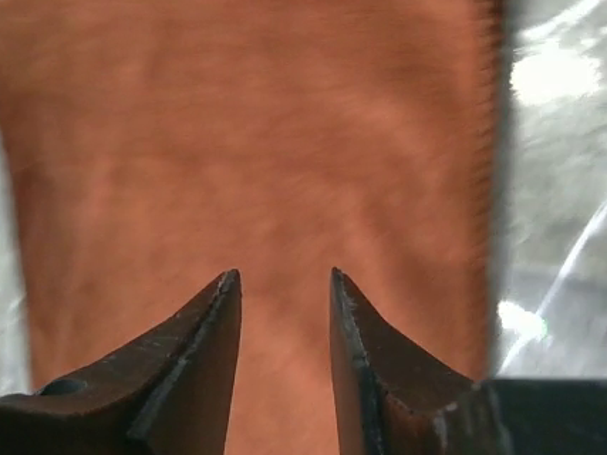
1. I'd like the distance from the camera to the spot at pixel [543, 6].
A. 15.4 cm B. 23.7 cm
A
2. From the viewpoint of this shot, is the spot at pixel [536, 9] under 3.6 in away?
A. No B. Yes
A
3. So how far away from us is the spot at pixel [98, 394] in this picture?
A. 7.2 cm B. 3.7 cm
A
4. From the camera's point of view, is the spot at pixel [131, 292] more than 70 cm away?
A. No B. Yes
A
